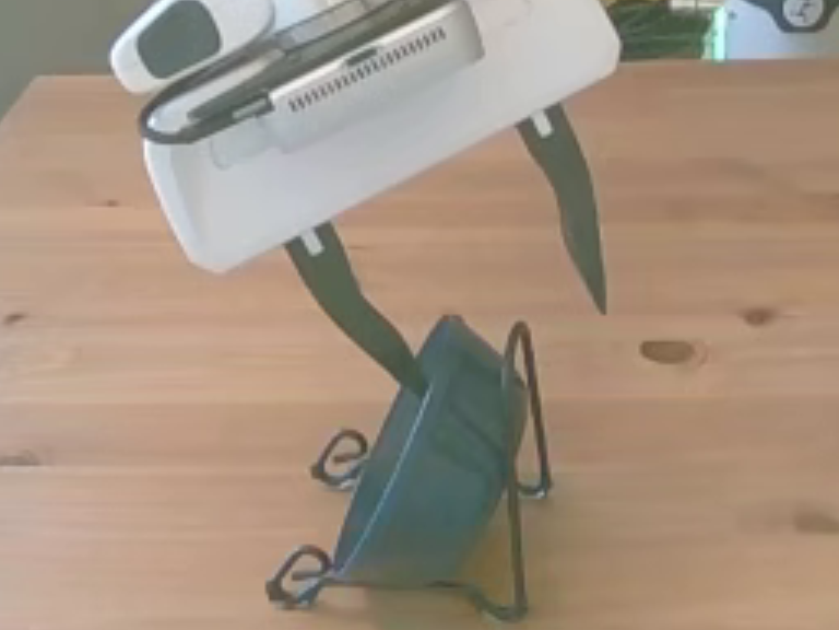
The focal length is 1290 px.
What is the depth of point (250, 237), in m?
0.528
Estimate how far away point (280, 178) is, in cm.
52.5
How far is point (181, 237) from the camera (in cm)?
52.0
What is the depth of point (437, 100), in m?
0.533
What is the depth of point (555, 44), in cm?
54.0
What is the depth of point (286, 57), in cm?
51.5
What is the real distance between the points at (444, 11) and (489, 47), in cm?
2.4
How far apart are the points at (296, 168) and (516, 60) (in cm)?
10.0
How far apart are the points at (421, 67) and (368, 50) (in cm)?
2.2
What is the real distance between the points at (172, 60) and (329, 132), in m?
0.068
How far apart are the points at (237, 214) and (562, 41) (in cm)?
15.1
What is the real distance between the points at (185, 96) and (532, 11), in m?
0.142
